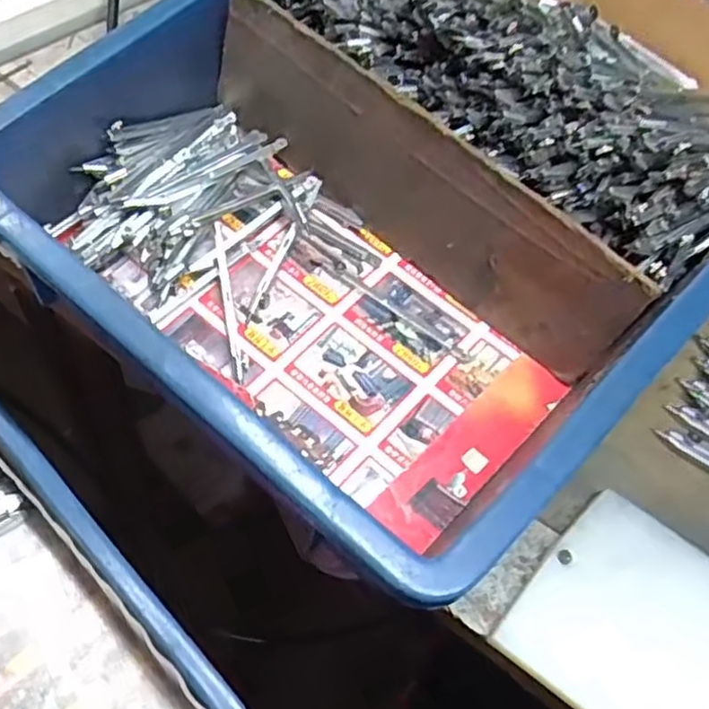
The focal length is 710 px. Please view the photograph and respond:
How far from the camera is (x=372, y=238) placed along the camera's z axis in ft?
1.32

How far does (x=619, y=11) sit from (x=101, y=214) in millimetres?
289

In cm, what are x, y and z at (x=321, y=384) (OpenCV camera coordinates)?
(-1.9, 1.7, 35.2)

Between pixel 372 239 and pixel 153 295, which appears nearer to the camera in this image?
pixel 153 295

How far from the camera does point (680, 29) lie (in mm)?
408

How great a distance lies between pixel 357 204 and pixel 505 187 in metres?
0.09

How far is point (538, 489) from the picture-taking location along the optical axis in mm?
262

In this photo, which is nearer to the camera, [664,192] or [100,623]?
[664,192]

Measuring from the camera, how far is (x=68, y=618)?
0.42 metres

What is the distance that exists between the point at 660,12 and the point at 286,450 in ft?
1.01

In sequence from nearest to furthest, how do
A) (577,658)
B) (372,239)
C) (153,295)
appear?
(577,658), (153,295), (372,239)

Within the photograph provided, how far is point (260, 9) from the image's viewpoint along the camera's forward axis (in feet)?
1.20

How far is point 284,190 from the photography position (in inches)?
15.15

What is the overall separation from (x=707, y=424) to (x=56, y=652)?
1.273 ft

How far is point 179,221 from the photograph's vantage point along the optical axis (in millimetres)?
366

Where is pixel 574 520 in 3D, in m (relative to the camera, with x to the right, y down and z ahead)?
(0.098, 0.079, 0.341)

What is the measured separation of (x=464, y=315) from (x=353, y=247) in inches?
2.72

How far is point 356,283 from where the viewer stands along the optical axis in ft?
1.26

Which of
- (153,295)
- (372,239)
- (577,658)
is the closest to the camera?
(577,658)

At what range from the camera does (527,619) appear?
31.0cm

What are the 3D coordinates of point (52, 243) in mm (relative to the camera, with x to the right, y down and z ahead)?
(-123, -44, 276)

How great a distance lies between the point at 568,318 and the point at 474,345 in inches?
1.83

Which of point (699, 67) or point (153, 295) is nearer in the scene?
point (153, 295)
